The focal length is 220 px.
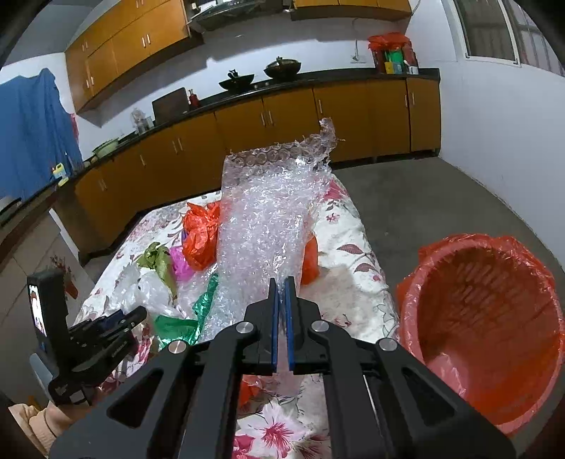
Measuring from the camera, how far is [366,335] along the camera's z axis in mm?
182

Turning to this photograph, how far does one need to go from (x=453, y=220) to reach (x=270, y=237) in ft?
4.140

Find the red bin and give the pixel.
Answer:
(487,318)

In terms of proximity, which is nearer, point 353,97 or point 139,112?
point 353,97

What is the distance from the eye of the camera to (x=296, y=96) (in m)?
1.364

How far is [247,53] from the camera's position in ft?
5.056

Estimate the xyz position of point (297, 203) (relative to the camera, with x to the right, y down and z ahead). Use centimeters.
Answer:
(1.0, -1.8, 14.6)

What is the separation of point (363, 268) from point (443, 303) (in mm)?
172

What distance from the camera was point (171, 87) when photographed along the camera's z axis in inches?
65.51

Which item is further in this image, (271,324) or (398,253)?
(398,253)

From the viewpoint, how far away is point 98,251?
1485 millimetres

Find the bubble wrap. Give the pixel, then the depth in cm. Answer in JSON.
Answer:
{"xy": [272, 212], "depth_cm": 14.7}

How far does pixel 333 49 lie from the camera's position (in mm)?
1513

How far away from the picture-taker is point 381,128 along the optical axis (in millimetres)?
1481

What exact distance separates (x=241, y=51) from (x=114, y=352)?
2285mm

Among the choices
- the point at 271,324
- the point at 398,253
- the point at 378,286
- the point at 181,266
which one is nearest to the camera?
the point at 271,324

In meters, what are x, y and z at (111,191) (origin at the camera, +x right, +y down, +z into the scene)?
(-1.556, -0.350, 1.515)

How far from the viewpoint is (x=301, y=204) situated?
145 mm

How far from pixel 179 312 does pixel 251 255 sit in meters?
0.180
